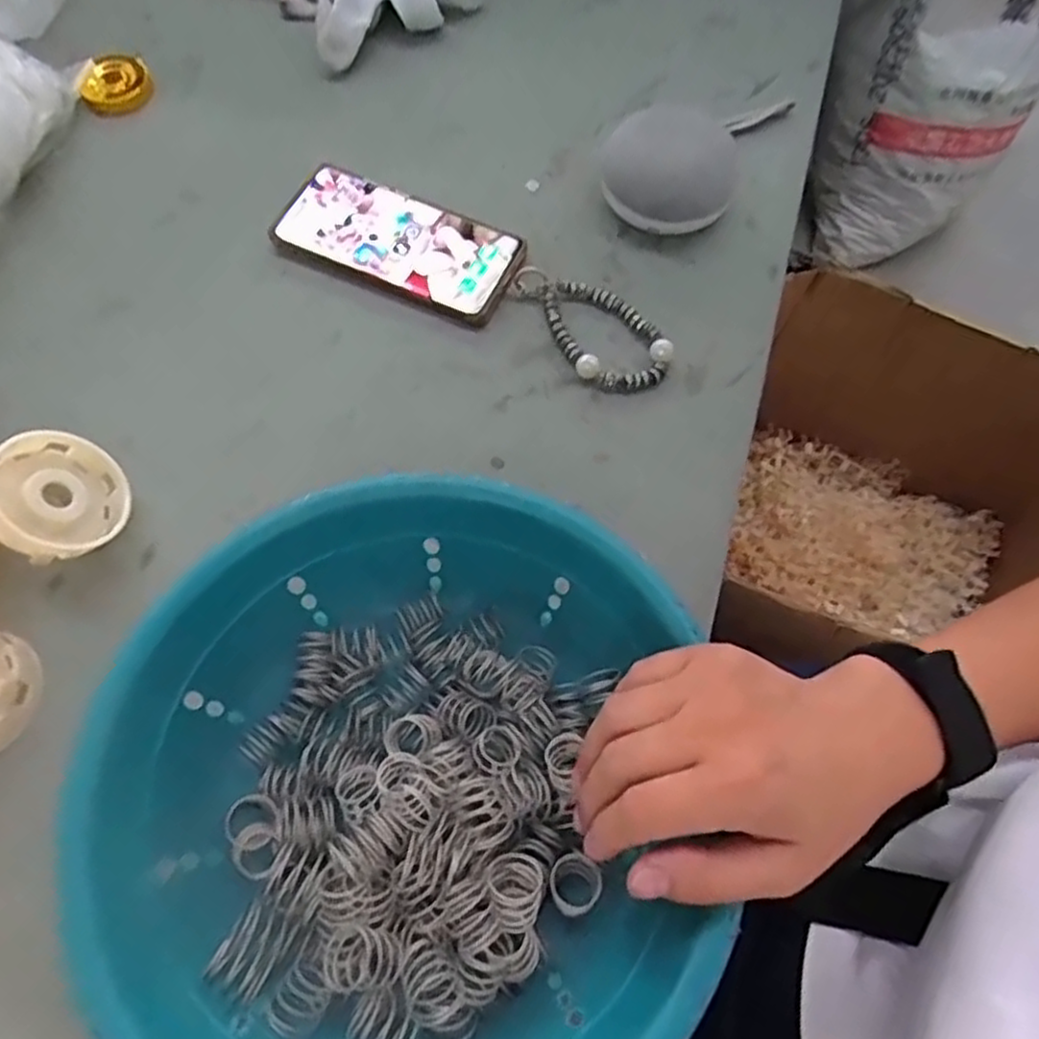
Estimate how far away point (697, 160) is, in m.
0.49
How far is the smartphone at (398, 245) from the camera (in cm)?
50.8
